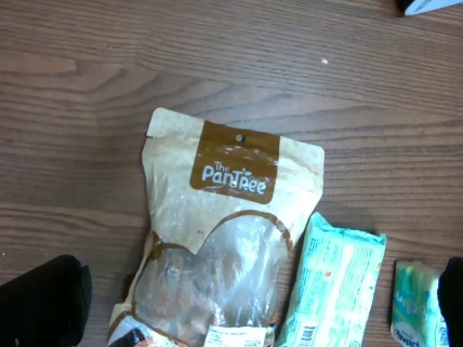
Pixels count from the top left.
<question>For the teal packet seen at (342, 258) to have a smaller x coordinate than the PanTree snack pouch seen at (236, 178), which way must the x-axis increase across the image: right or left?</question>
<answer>left</answer>
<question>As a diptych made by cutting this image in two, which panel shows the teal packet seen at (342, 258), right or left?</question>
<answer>right</answer>
